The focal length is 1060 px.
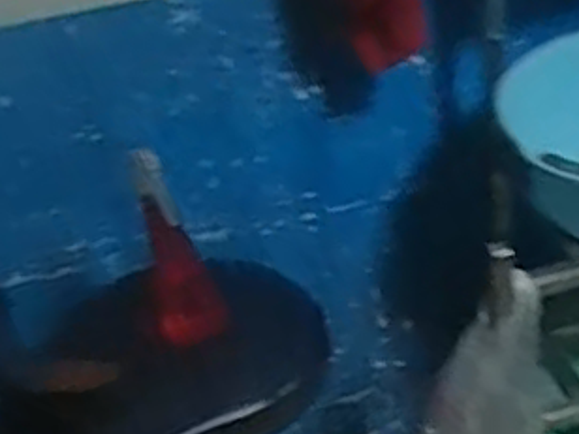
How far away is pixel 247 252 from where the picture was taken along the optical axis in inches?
56.76

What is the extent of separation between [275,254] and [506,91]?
40.3 centimetres

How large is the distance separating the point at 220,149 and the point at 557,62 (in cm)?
42.9

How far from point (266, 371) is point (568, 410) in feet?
1.167

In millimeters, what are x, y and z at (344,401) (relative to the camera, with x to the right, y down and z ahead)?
(85, 283, 1610)

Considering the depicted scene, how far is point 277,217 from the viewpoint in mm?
1429

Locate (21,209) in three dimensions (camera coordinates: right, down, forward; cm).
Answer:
(-32.7, -0.7, 135.3)

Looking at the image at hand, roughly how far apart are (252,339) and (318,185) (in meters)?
0.312

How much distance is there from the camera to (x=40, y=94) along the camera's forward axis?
1262 mm

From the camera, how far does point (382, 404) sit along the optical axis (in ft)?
5.320

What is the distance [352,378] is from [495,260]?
1.922 feet

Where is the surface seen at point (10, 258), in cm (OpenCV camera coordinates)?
(-34.8, 5.4, 137.5)

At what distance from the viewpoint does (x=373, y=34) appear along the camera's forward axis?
1.245 metres

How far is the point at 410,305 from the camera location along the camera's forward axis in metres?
1.562

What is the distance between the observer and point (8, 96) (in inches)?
49.55

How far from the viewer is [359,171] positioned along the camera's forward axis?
1.422 metres

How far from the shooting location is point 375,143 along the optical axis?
1.394m

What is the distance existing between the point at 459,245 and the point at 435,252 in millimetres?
38
